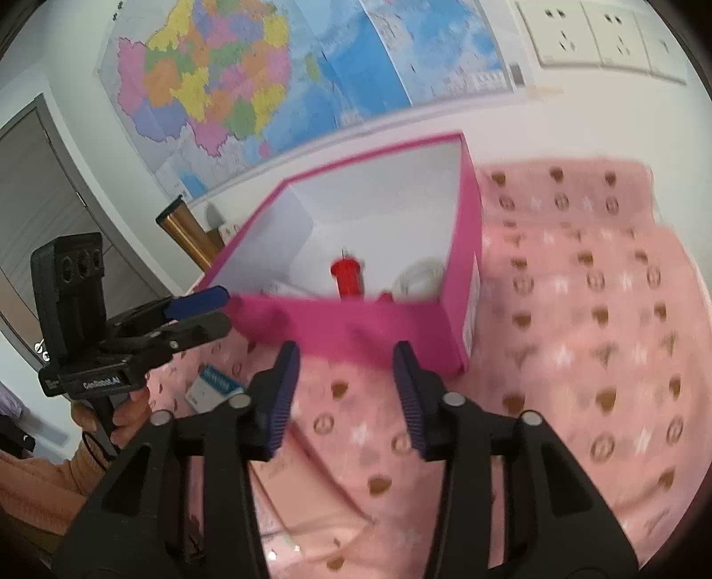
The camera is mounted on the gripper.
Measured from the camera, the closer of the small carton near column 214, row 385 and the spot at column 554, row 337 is the spot at column 554, row 337.
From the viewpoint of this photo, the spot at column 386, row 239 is three hundred sixty-six millimetres away.
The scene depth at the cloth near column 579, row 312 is one hundred seventy-one millimetres.
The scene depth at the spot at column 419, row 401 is seventy-seven millimetres.
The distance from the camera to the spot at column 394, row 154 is three hundred twenty millimetres.
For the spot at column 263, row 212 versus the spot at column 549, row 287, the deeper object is the spot at column 263, row 212.
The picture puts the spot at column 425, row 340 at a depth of one hundred sixty-seven millimetres.
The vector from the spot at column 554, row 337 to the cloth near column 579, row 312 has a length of thirty-six millimetres.
